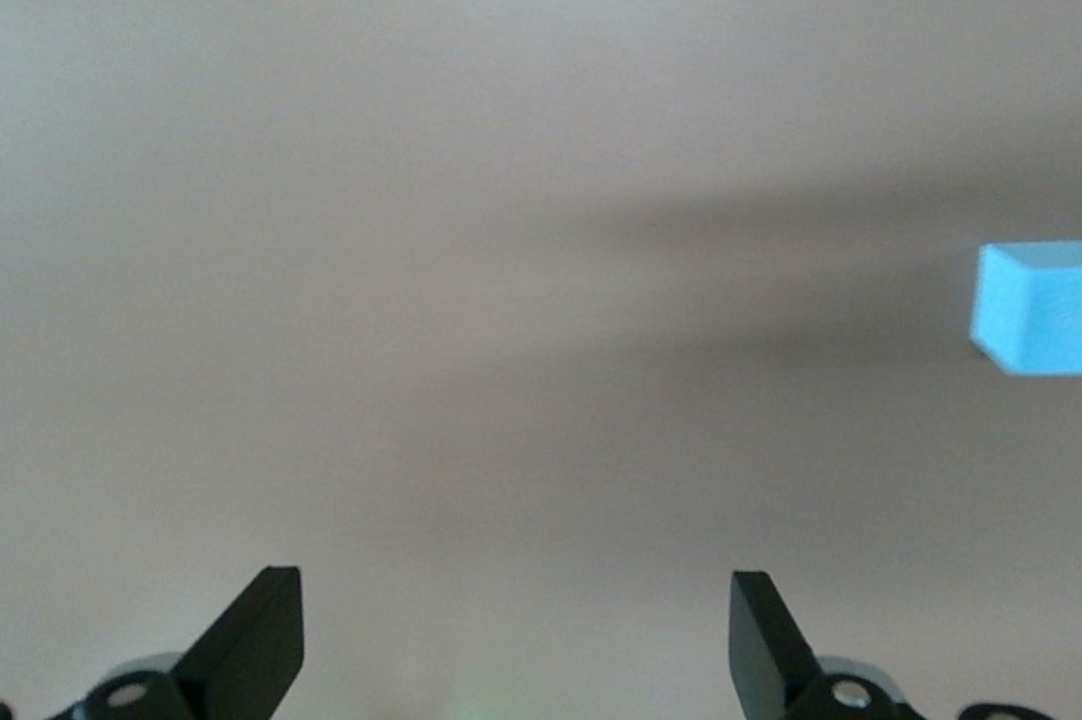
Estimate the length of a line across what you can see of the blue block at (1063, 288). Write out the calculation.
Physical size: about 7.6 cm
Opposite edges: (1063, 242), (1063, 374)
Size in pixels = 374 - 242 = 132 px
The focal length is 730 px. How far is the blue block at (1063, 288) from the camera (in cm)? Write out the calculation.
Distance = focal length * physical size / size in pixels = 730 * 7.6 / 132 = 42.0 cm
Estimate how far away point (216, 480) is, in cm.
57.7
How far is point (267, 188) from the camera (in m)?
0.486
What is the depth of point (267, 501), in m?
0.577
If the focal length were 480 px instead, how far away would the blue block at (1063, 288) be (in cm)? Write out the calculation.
Distance = focal length * physical size / size in pixels = 480 * 7.6 / 132 = 27.6 cm
